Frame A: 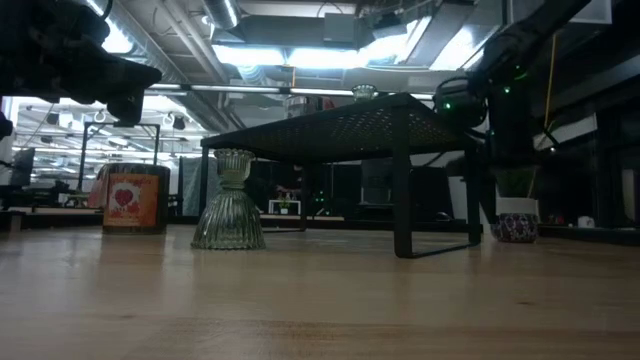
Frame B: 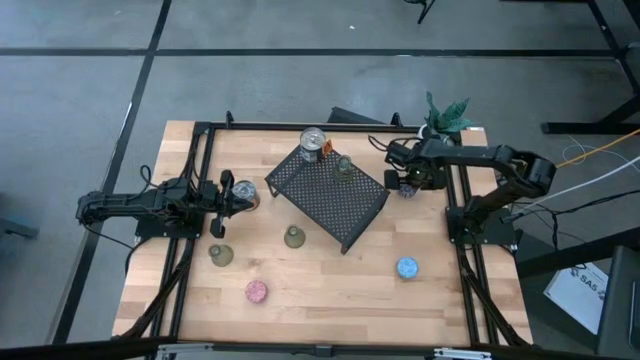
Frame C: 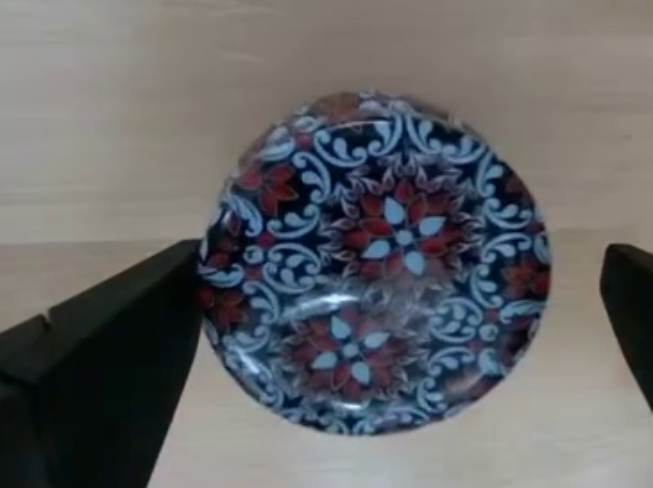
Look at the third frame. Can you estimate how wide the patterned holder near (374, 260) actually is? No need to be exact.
About 6 cm.

